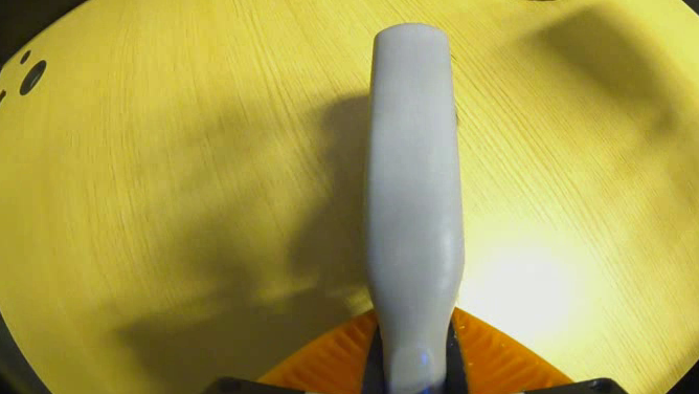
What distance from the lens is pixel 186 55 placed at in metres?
0.230

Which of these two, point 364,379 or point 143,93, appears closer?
point 364,379

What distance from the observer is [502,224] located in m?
0.187

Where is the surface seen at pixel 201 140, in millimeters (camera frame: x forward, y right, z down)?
(211, -103, -40)

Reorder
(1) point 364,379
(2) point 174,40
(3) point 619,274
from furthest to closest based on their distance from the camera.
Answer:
1. (2) point 174,40
2. (3) point 619,274
3. (1) point 364,379

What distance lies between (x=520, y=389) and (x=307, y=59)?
0.799 ft

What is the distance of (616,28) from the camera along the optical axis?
22.6cm

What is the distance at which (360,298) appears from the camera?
18.3 centimetres

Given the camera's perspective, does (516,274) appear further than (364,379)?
Yes

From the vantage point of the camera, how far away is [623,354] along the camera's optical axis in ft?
0.504

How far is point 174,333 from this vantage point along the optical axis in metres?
0.181

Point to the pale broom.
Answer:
(413, 197)

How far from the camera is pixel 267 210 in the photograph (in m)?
0.199

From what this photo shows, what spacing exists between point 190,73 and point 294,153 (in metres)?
0.119

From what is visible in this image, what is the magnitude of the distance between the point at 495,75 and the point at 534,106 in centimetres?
3.9

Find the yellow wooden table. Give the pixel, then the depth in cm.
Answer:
(166, 145), 21.0 cm

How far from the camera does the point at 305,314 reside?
7.15 inches

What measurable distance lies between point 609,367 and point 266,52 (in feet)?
1.181

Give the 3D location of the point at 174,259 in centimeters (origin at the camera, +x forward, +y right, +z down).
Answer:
(19.2, -11.4, 4.7)
